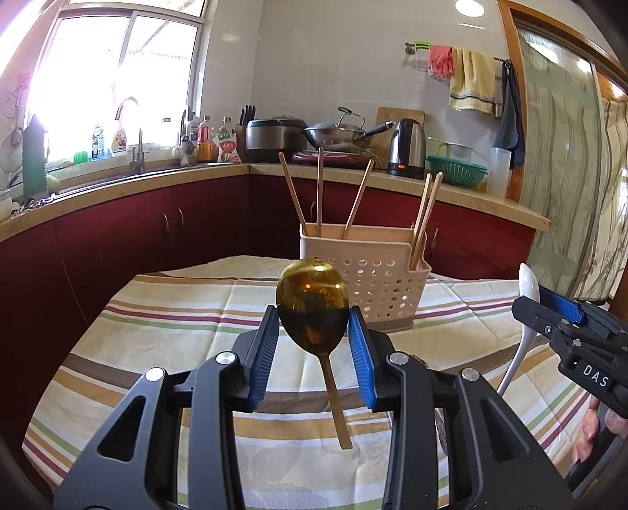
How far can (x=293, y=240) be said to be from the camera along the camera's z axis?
95.2cm

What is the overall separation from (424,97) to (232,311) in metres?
1.282

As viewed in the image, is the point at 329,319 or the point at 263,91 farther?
the point at 263,91

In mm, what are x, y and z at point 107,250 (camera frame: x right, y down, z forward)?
(-580, -9, 494)

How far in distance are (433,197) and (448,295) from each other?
22.3 centimetres

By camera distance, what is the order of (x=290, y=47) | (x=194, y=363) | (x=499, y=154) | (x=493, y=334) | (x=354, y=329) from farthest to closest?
(x=290, y=47), (x=499, y=154), (x=493, y=334), (x=194, y=363), (x=354, y=329)

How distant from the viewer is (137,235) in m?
0.578

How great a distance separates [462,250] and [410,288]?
0.480 meters

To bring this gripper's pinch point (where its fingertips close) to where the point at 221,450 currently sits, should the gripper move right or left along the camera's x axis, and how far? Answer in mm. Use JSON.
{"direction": "left", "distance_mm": 21}

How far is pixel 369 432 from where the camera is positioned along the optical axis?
0.190 meters

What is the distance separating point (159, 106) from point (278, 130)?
79.3 cm

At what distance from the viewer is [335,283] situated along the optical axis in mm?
117

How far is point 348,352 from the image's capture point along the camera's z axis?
29.9 cm

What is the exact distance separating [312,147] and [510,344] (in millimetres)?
1099

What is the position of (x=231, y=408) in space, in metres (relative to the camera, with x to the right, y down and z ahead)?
(-0.026, 0.049, 0.062)

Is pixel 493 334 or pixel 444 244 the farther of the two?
pixel 444 244

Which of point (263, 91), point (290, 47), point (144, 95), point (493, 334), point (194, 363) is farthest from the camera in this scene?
point (263, 91)

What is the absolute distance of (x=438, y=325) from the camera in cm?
35.0

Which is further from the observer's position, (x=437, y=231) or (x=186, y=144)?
(x=186, y=144)

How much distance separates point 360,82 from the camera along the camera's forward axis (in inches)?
42.99

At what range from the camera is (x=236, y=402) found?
0.201 ft

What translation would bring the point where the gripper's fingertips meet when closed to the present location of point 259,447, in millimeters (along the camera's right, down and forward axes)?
(-51, 148, 38)

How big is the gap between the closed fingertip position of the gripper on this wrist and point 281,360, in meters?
0.184

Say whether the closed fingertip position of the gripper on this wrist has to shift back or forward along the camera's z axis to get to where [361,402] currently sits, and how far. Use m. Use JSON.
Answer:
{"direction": "forward", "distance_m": 0.095}

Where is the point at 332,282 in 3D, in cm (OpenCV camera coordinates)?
(0.9, 1.4, 11.5)

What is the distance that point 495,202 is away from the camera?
534 mm

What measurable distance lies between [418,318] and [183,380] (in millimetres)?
379
